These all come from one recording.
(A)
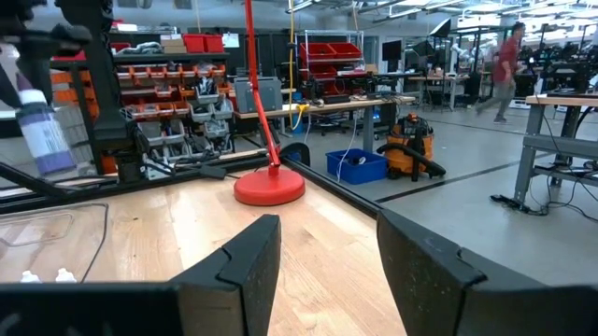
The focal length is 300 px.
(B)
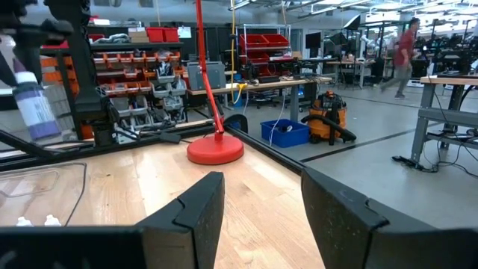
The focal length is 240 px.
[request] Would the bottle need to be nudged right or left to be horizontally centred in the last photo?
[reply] Right.
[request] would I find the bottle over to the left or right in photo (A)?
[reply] Left.
